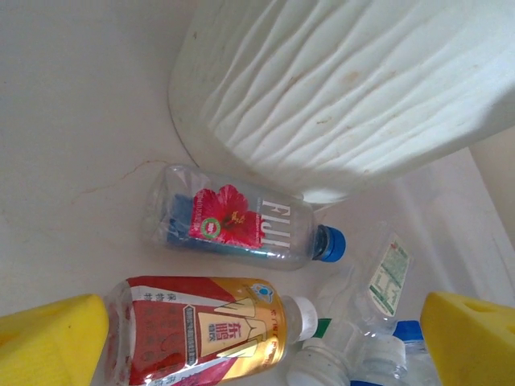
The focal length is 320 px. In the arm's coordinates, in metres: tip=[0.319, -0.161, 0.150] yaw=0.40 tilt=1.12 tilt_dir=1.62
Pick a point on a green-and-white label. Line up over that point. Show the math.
Green-and-white label: pixel (378, 281)
Going straight down, the gripper lands at: (169, 339)
Gap right in the picture ≈ 0.162 m
Gap up in the picture ≈ 0.051 m
Picture right, in the arm's axes = (cos(yaw), sin(yaw)) = (cos(0.40), sin(0.40)) = (0.921, 0.389)
Picture up, in the arm's axes = (-sin(yaw), cos(yaw)) = (-0.389, 0.921)
Move = gap right × picture right + gap up × picture up = 0.162 × (0.921, 0.389) + 0.051 × (-0.389, 0.921) = (0.129, 0.110) m
Target = tip + move = (0.319, -0.161) + (0.129, 0.110) = (0.448, -0.051) m
Distance to move = √(0.129² + 0.110²) = 0.170 m
Lined up before the move (within 0.02 m)? 0.170 ≥ 0.02, so no
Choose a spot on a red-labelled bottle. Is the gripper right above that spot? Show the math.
Red-labelled bottle: pixel (201, 330)
Going straight down, the gripper lands at: (169, 339)
Gap right in the picture ≈ 0.015 m
Gap up in the picture ≈ 0.005 m
Picture right, in the arm's axes = (cos(yaw), sin(yaw)) = (cos(0.40), sin(0.40)) = (0.921, 0.389)
Picture up, in the arm's axes = (-sin(yaw), cos(yaw)) = (-0.389, 0.921)
Move = gap right × picture right + gap up × picture up = 0.015 × (0.921, 0.389) + 0.005 × (-0.389, 0.921) = (0.012, 0.010) m
Target = tip + move = (0.319, -0.161) + (0.012, 0.010) = (0.331, -0.151) m
Distance to move = √(0.012² + 0.010²) = 0.016 m
Lined up (within 0.02 m)? 0.016 < 0.02, so yes
